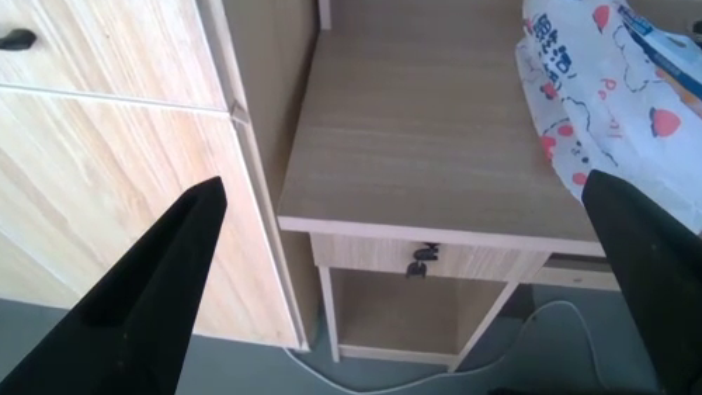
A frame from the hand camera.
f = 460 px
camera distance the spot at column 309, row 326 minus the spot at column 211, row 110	58.4 centimetres
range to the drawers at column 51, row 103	45.9 centimetres
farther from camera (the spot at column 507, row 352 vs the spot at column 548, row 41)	the spot at column 507, row 352
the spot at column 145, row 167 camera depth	52.9 centimetres
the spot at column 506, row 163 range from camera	54.3 centimetres
